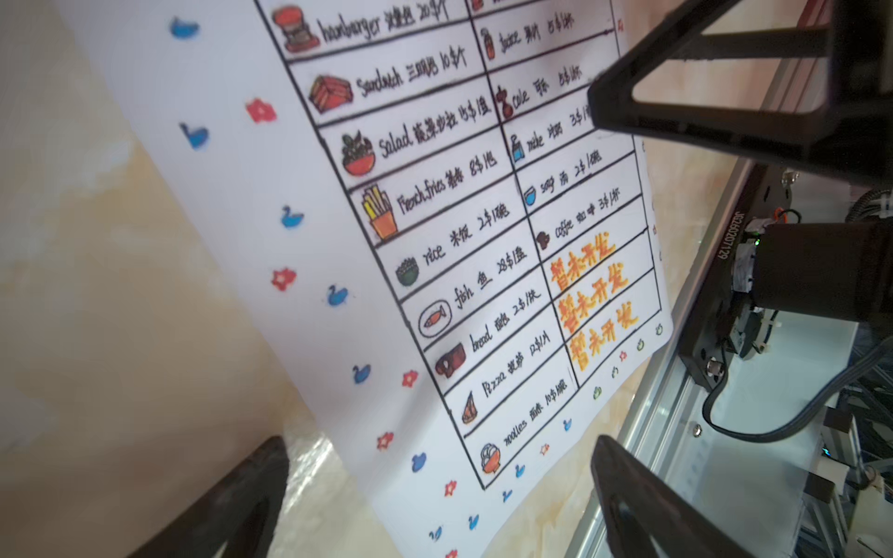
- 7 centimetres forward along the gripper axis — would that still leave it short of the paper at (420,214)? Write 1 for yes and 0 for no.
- 0
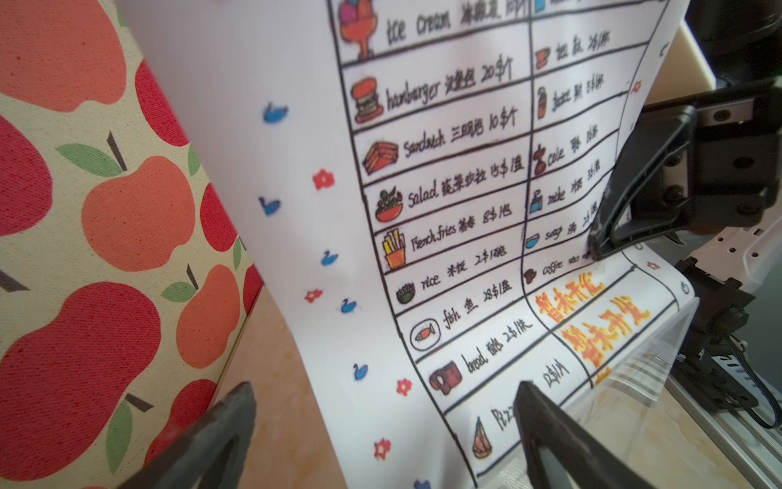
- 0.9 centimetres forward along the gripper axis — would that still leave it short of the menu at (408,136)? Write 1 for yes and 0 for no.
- 1
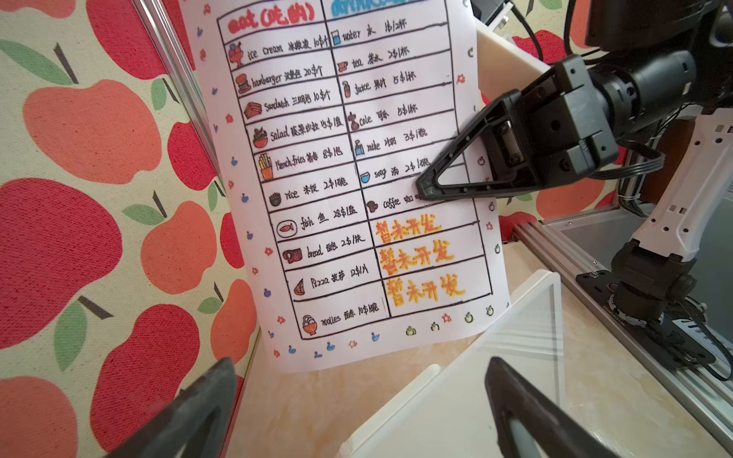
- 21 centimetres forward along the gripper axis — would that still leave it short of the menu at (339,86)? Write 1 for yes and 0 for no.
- 0
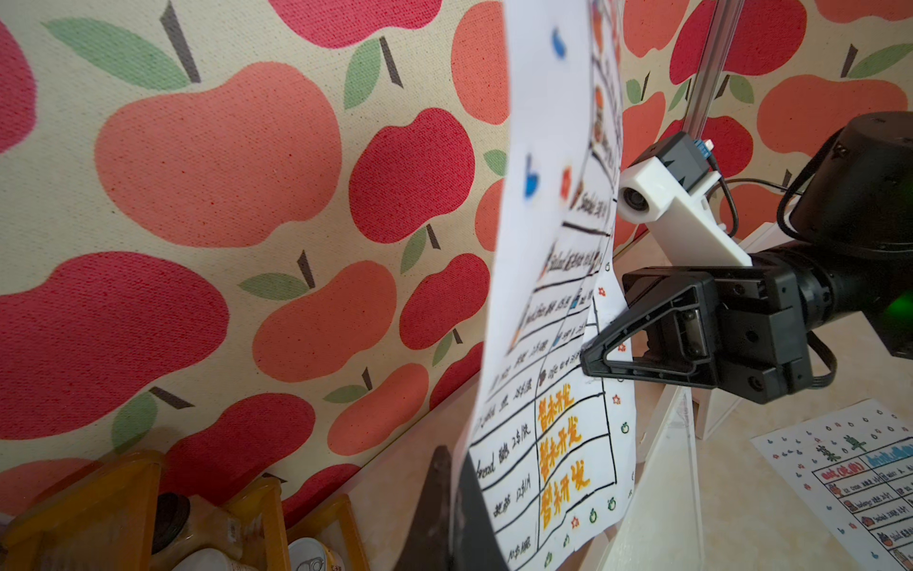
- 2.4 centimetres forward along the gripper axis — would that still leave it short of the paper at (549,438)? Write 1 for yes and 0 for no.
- 1
